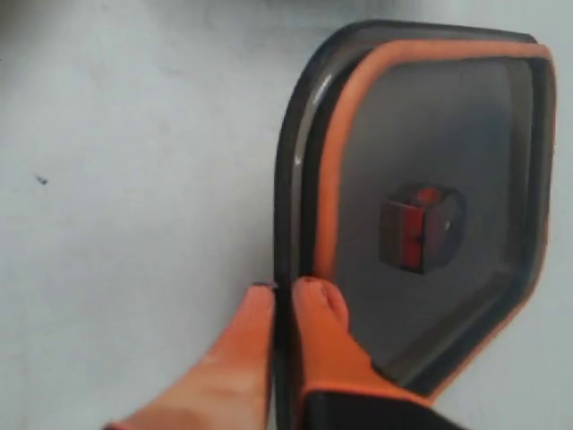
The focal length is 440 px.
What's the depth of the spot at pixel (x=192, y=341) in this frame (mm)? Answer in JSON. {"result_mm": 166}
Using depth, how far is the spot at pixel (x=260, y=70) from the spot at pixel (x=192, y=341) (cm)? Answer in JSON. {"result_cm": 11.1}
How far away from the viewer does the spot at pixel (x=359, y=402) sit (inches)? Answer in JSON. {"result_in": 2.6}
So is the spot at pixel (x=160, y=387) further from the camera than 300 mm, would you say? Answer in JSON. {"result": false}
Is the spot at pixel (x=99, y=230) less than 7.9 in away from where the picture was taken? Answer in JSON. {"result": true}
